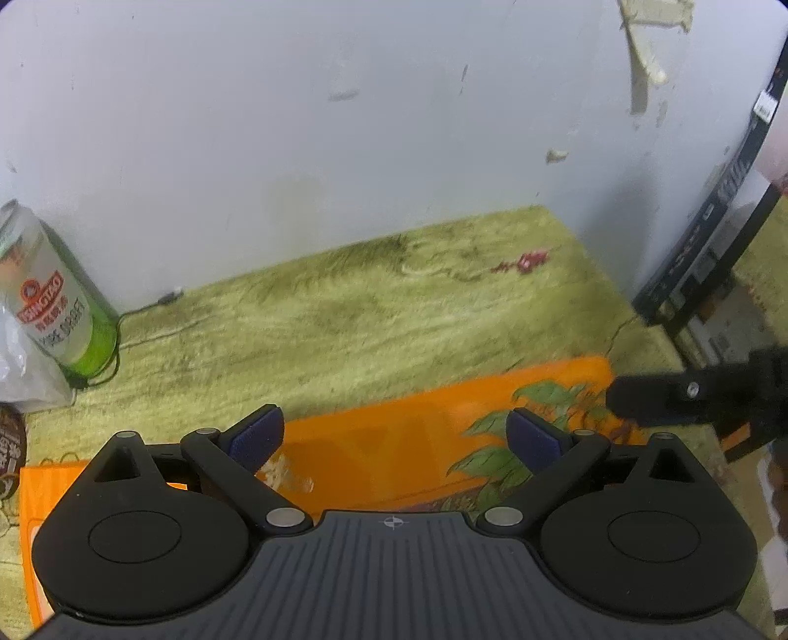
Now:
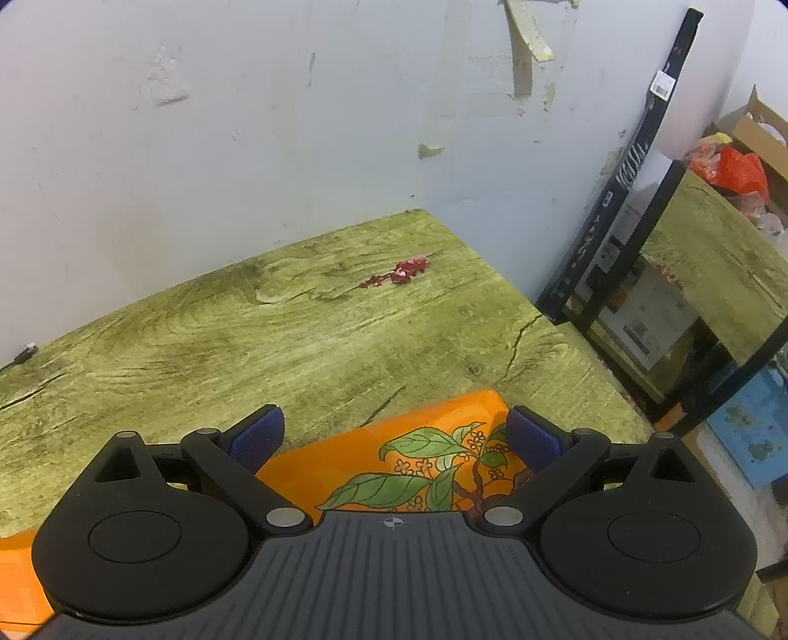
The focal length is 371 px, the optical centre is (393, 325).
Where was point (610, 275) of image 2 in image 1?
[703, 286]
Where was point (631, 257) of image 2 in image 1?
[724, 272]
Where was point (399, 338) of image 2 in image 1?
[520, 319]
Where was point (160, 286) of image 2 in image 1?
[312, 250]
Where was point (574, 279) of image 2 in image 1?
[670, 285]
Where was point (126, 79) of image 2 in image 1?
[301, 72]
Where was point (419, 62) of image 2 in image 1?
[552, 79]
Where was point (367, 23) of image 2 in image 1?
[511, 43]
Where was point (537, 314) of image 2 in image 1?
[633, 315]
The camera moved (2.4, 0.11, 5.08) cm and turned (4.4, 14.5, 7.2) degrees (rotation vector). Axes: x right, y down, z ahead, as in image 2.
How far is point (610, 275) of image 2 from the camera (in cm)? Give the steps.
In image 1: (703, 286)
Lens distortion: too large to triangulate
Depth by eye ≈ 64.3 cm
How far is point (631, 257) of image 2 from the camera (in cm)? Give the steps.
In image 1: (724, 272)
Lens distortion: too large to triangulate
Depth by eye ≈ 58.2 cm
